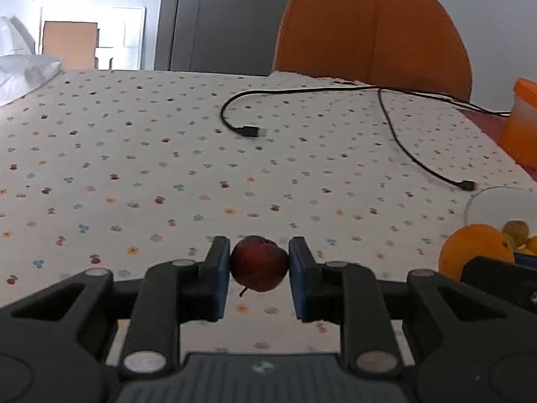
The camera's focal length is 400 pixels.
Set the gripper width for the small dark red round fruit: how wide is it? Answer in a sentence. Measured across, the small dark red round fruit comes to 20 mm.
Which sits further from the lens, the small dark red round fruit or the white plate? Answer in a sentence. In terms of distance to the camera, between the white plate and the small dark red round fruit the larger belongs to the white plate.
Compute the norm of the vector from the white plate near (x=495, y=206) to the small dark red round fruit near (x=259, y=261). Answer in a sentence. Measured in 3D, the distance from the white plate near (x=495, y=206) to the small dark red round fruit near (x=259, y=261) is 287 mm.
